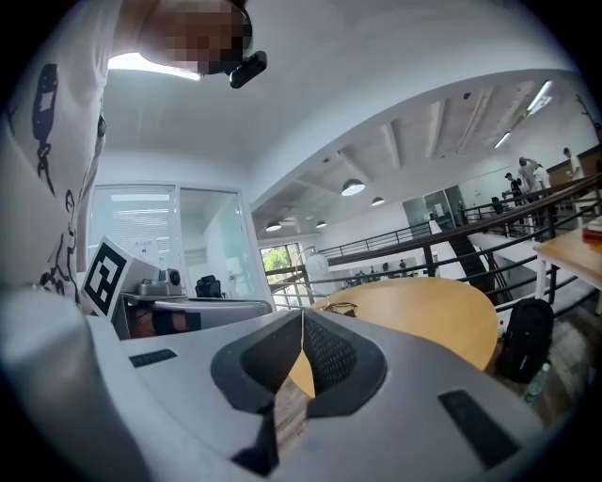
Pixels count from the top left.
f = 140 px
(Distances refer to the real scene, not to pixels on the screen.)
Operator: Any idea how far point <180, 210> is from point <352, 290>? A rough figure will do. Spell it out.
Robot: two hundred fourteen centimetres
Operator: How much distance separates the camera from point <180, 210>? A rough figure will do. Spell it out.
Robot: one hundred forty-seven centimetres
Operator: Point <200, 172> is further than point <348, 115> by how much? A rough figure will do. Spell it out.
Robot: fifty-six centimetres
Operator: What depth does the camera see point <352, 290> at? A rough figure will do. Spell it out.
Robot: one hundred four centimetres
